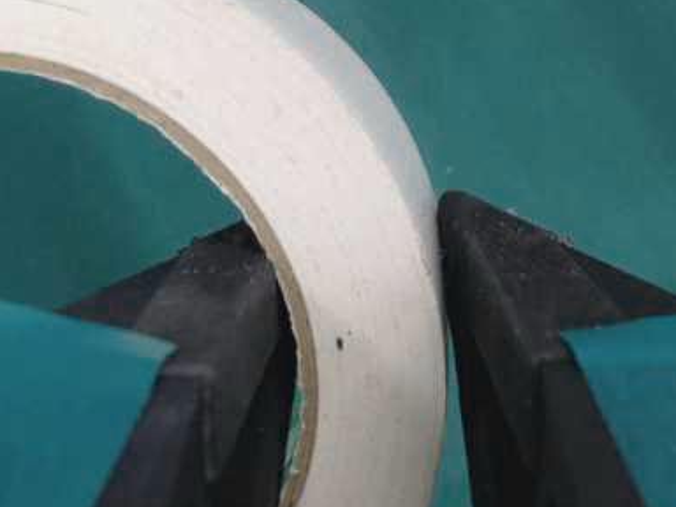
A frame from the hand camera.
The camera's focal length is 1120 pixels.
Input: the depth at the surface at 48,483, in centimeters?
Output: 7.3 cm
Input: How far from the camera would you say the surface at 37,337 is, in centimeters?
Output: 8.8 cm
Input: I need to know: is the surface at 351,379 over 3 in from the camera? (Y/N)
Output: Y
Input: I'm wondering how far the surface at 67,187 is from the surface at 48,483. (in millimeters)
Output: 187 mm
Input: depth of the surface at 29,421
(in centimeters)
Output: 7.9 cm
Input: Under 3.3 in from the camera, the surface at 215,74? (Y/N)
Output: N
